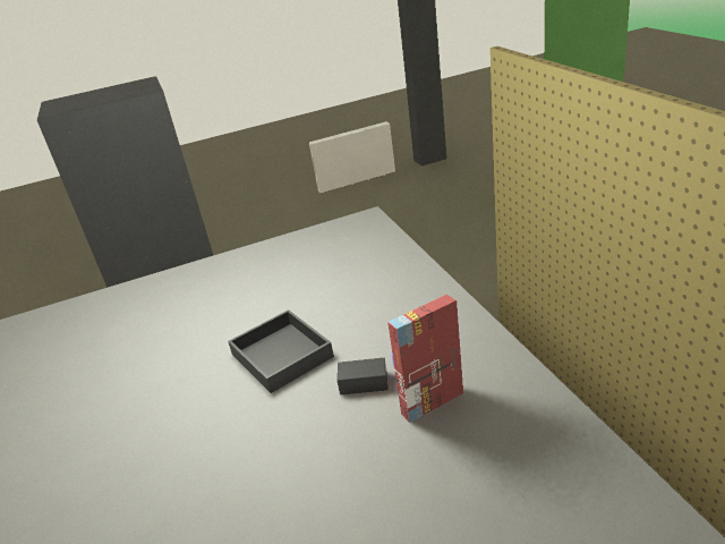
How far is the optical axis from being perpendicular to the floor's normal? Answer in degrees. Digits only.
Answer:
31
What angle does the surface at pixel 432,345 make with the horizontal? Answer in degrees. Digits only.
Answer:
90
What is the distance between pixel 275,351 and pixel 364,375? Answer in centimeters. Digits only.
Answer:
19.7
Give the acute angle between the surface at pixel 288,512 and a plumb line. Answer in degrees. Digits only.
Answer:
90
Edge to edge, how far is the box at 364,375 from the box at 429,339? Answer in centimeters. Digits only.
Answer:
5.5
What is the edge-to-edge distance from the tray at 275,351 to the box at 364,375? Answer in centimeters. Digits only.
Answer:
5.0
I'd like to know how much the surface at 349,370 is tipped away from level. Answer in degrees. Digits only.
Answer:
0
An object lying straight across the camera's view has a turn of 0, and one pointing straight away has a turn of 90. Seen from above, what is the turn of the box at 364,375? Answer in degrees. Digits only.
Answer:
0
